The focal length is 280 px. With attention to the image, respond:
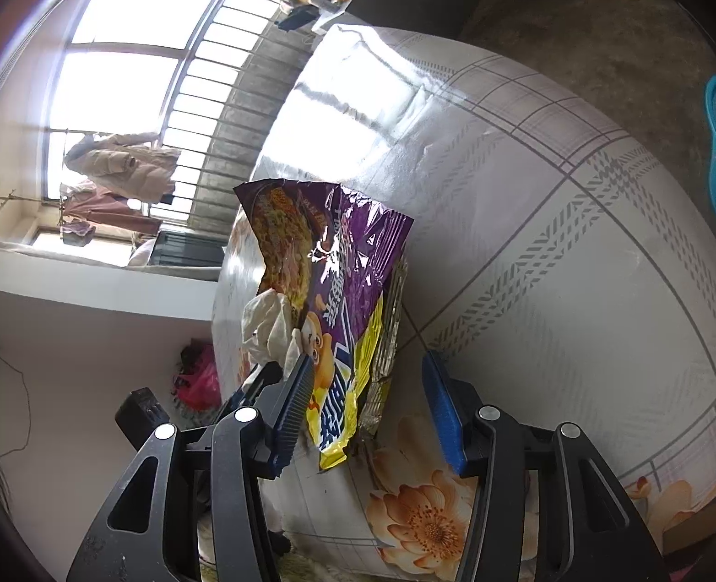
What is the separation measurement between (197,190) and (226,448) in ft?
8.413

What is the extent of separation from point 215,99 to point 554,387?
2.385 meters

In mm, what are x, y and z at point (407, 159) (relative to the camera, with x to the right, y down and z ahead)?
(38, -103, 200)

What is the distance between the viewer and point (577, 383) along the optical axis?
97 millimetres

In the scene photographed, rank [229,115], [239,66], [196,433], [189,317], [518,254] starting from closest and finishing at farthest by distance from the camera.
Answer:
[196,433]
[518,254]
[189,317]
[239,66]
[229,115]

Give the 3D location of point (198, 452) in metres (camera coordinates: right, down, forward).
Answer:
(-0.053, 0.053, 0.070)

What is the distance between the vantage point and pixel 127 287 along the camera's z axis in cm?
107.8

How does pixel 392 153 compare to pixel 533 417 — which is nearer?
pixel 533 417

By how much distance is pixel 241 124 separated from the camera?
1804 mm

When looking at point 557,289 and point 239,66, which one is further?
point 239,66

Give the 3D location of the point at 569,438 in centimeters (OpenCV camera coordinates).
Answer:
(6.2, 4.4, 5.7)

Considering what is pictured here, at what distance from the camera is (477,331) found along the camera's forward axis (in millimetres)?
144

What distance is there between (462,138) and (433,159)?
0.087 ft

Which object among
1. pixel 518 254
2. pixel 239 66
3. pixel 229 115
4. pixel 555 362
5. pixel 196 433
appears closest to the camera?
pixel 196 433

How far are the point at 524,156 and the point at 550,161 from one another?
1.7 cm

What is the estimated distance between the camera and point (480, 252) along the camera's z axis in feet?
0.483

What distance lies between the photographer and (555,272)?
0.372 ft

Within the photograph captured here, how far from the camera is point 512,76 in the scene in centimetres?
13.5

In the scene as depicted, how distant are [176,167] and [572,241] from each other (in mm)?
2052

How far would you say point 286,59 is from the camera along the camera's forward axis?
1.525 metres

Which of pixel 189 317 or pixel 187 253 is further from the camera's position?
pixel 187 253

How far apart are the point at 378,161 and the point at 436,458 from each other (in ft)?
0.763

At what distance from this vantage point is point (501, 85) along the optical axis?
14.0 cm
